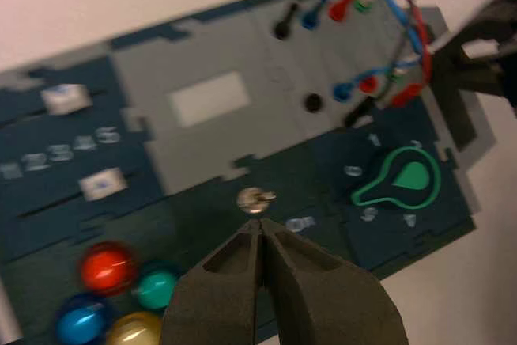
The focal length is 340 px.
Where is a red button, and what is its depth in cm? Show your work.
Location: (107, 266)
Edges: (88, 249), (126, 287)
Size in pixels = √((126 - 88)² + (287 - 249)²) = 54 px
True size ≈ 3.1 cm
Distance = focal length × true size / size in pixels = 340 × 3.1 / 54 = 19.5 cm
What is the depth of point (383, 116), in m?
0.244
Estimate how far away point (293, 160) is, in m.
0.230
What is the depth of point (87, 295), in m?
0.199
